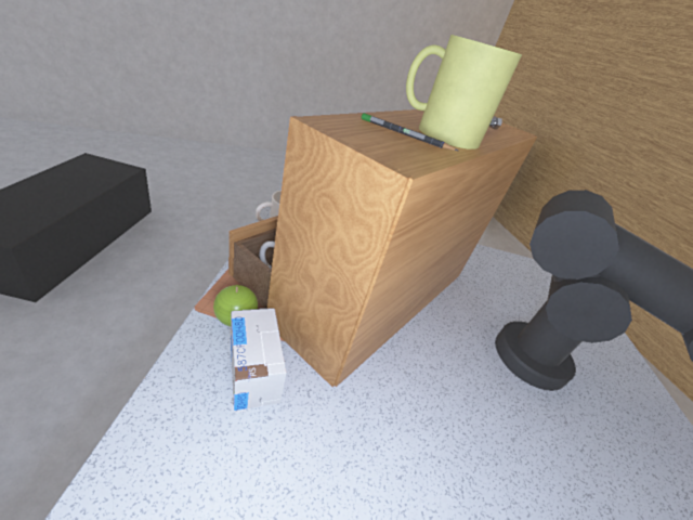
Which one is more in the foreground, the mug @ (462, 90) or pixel (339, 346)? the mug @ (462, 90)
Can you see whether the pencil @ (406, 131) or pixel (363, 346) is farther from the camera? pixel (363, 346)
Need to know if pixel (233, 307) is further from the camera than pixel (149, 241). Return a boolean. false
Distance of pixel (425, 319) from the lens? 686 millimetres
Compared to pixel (338, 205), how much farther from the lens is the box @ (256, 359)? 62 millimetres
What's the camera depth reading for pixel (356, 276)? 398 millimetres
Please estimate how far the box @ (256, 359) lies from the mug @ (462, 90). 423 millimetres
